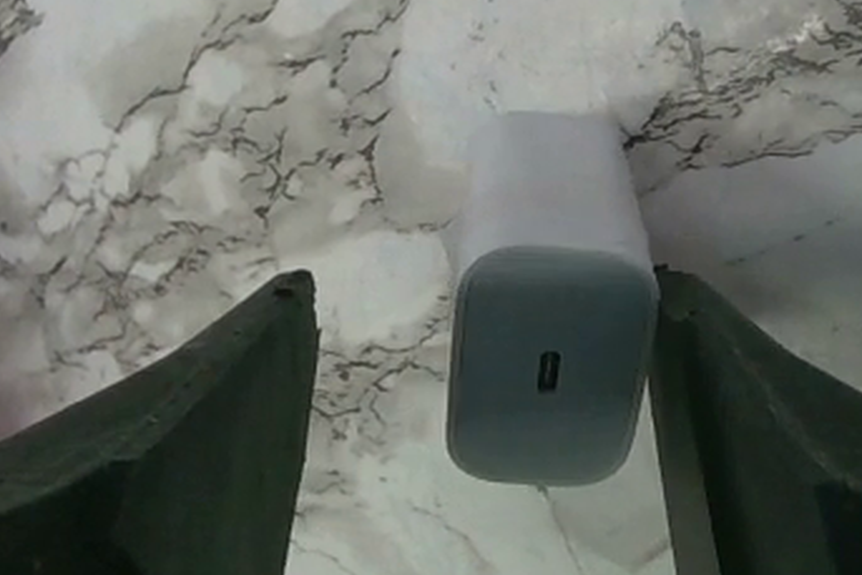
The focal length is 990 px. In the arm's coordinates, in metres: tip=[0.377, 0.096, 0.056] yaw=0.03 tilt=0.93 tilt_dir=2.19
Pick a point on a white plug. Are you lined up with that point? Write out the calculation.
White plug: at (551, 315)
Going straight down, the gripper lands at: (627, 248)
Offset right in the image ≈ 0.020 m (measured in the arm's xy plane; from this camera angle, the point appears left of the landing spot)
Offset up in the image ≈ 0.003 m
Image right, in the arm's axes = (cos(yaw), sin(yaw)) = (cos(0.03), sin(0.03)) = (1.000, 0.030)
Image up, in the arm's axes = (-sin(yaw), cos(yaw)) = (-0.030, 1.000)
Move = offset right × image right + offset up × image up = 0.020 × (1.000, 0.030) + 0.003 × (-0.030, 1.000) = (0.020, 0.004) m
Target = tip + move = (0.377, 0.096) + (0.020, 0.004) = (0.397, 0.100) m
Distance to move = √(0.020² + 0.004²) = 0.02040 m
Lined up (within 0.02 m)? 0.02040 ≥ 0.02, so no
